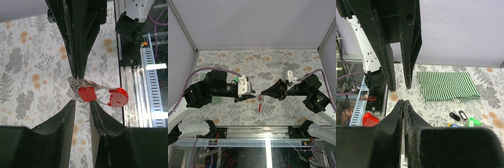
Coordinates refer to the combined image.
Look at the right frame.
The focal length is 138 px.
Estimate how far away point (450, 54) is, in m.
0.832
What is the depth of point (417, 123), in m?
0.084
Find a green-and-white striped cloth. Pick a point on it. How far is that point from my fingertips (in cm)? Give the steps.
Where the fingertips would meet: at (404, 102), depth ~ 14.9 cm
Green-and-white striped cloth: at (447, 87), depth ~ 67.1 cm
Forward = object depth - fingertip depth = 67.1 - 14.9 = 52.2 cm
Right of the fingertips ~ 21.0 cm
Down from the fingertips ~ -1.2 cm
Total distance = sqrt(forward**2 + right**2 + down**2) = sqrt(52.2**2 + 21.0**2 + (-1.2)**2) = 56.3 cm
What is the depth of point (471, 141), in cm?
3.2
